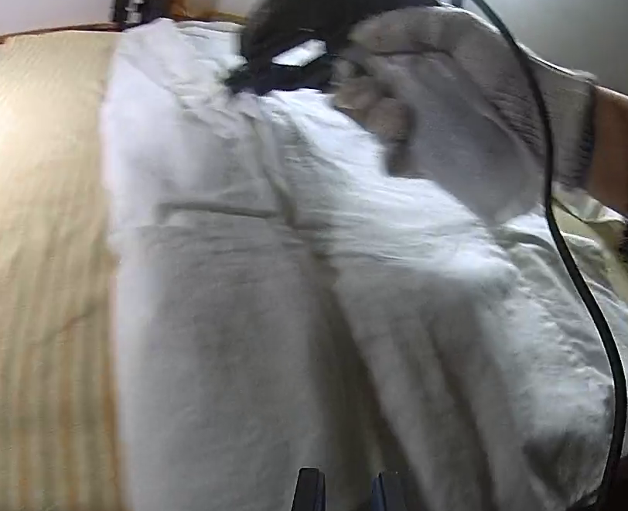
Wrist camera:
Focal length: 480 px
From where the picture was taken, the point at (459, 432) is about 18.3 cm away.
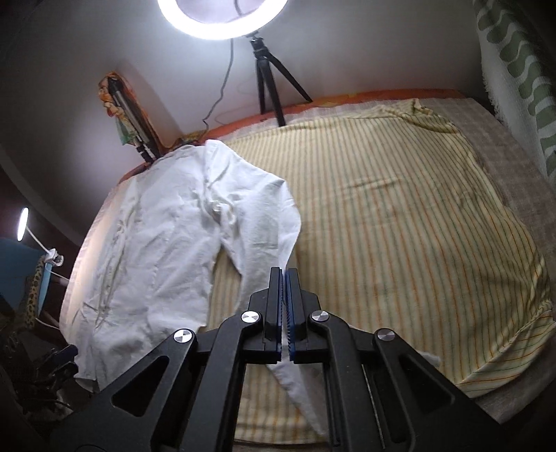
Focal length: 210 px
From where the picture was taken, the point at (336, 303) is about 19.0 cm away.
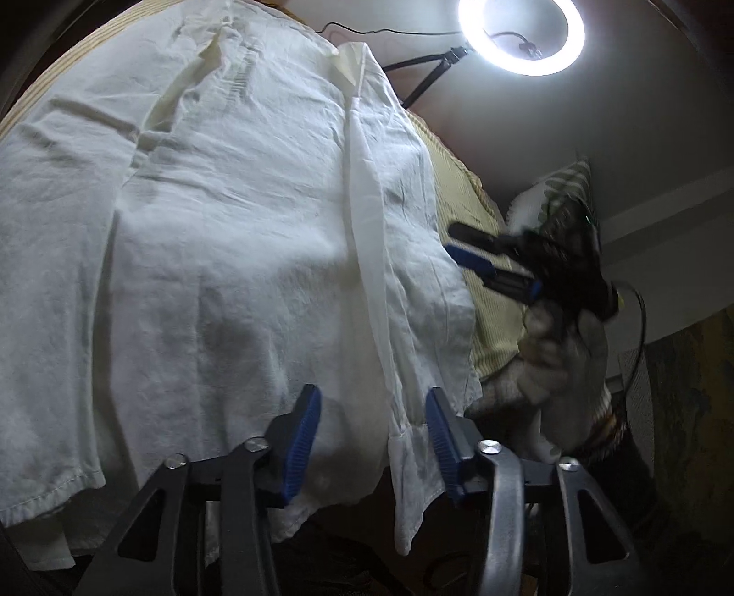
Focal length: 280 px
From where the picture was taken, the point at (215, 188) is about 11.4 cm away.
